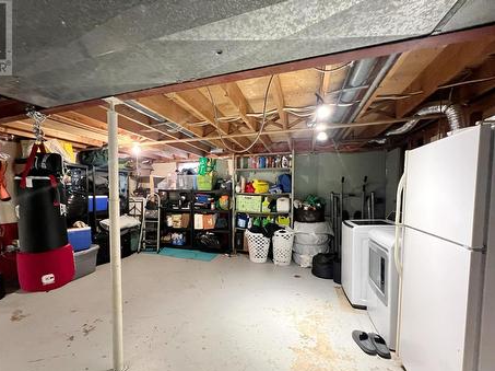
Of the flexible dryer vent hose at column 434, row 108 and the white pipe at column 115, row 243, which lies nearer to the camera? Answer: the white pipe
